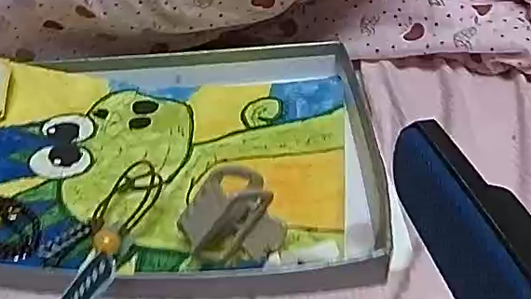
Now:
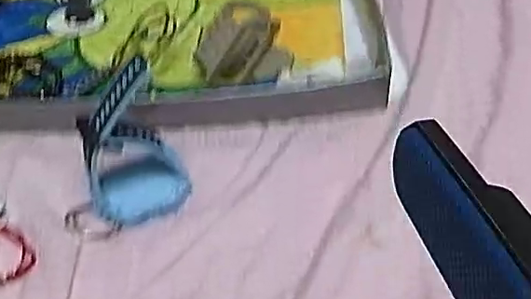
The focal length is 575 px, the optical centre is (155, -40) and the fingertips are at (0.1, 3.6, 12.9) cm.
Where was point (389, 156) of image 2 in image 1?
out of view
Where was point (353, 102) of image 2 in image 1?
[350, 281]
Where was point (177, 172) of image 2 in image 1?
out of view
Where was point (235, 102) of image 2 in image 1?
[219, 280]
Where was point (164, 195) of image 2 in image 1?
out of view
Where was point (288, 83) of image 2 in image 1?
[277, 264]
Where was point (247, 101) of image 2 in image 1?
[232, 280]
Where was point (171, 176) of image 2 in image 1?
out of view
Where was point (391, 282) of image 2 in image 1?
out of view
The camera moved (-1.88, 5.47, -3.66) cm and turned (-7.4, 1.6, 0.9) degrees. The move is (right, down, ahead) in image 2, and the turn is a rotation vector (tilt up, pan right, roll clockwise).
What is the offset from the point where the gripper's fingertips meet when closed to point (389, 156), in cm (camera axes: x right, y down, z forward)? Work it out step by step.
Same point in image 1: out of view, so can't triangulate
Estimated depth: about 29.9 cm
Right of the camera: about 13.6 cm
Down from the camera: about 11.4 cm
From the fingertips = (right, down, depth) - fingertips = (13.6, 11.4, 29.9) - (0.1, 3.6, 12.9) = (13.5, 7.8, 17.0) cm
Would the fingertips close on that exact spot? no
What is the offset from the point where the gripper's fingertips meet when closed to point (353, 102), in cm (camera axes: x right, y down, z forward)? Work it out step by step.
Same point in image 1: (350, 281)
Lens distortion: too large to triangulate
Estimated depth: about 34.0 cm
Right of the camera: about 12.5 cm
Down from the camera: about 9.0 cm
From the fingertips = (right, down, depth) - fingertips = (12.5, 9.0, 34.0) - (0.1, 3.6, 12.9) = (12.4, 5.4, 21.1) cm
Would the fingertips close on that exact spot? no
